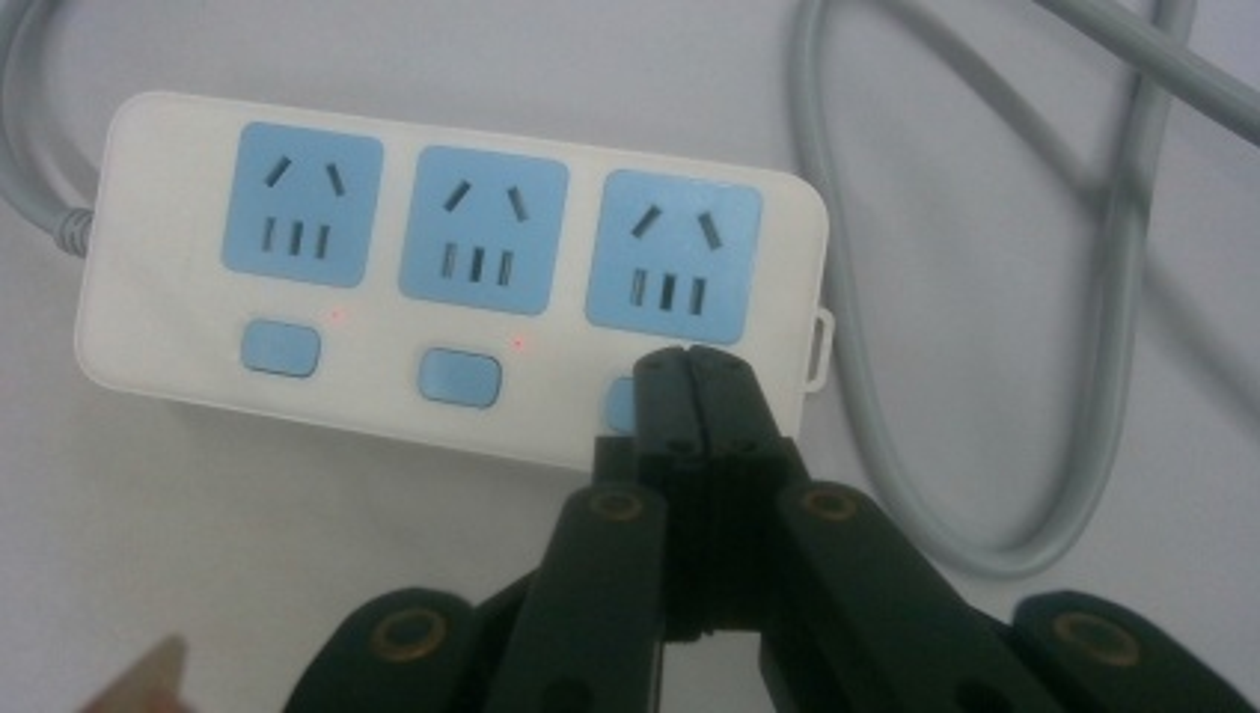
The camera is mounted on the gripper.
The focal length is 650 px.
Compute the depth of the blue button at <462, 375> in camera coordinates. I need it in inches. No need to be exact.
6
check: width of the blue button at <462, 375> < 1 in? Reply YES or NO.
YES
